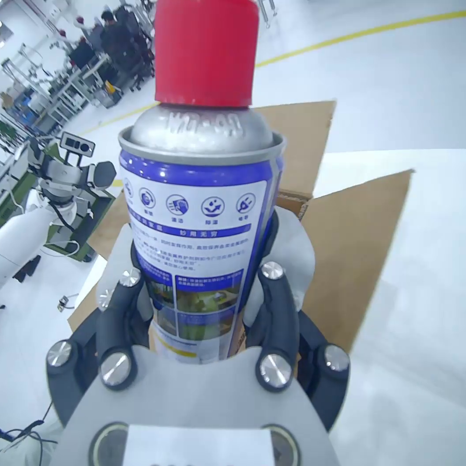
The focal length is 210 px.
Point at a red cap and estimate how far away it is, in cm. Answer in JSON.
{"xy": [204, 41], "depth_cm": 5.3}
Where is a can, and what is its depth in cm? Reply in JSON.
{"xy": [201, 172], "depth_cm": 5.9}
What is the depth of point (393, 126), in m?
1.040
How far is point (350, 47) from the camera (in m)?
1.530
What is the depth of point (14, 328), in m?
1.973
